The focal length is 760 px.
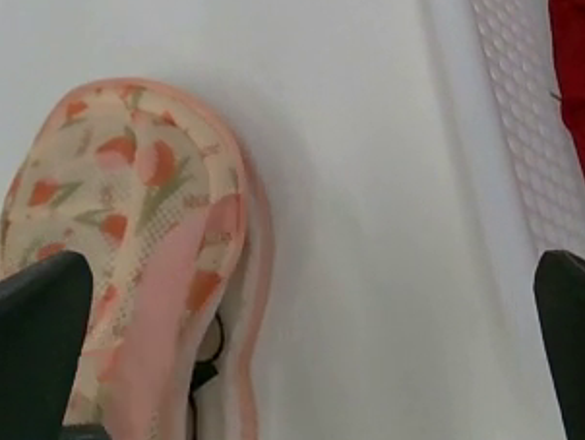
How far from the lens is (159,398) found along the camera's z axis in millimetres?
368

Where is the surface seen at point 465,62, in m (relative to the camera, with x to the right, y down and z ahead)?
(0.065, -0.059, 0.278)

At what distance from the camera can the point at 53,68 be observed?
524 mm

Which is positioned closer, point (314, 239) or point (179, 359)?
point (179, 359)

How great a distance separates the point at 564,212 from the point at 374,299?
110 mm

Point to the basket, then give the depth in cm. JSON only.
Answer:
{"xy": [473, 78], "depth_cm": 27.5}

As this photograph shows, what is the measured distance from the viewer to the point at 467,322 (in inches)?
13.93

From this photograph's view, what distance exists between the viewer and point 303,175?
1.357 ft

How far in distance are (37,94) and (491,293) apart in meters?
0.339

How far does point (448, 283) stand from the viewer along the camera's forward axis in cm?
36.2

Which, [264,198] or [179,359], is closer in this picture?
[179,359]

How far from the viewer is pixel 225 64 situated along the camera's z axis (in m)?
0.460

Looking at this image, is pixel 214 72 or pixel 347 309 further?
pixel 214 72

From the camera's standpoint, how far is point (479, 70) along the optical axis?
27.6 centimetres

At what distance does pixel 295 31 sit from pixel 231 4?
54 millimetres

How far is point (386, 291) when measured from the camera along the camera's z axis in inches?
14.78

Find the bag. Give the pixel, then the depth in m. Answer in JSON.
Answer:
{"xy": [128, 214], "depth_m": 0.395}

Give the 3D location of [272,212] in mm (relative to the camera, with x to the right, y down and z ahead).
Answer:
(-11, -5, 416)

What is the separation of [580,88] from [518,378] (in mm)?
132
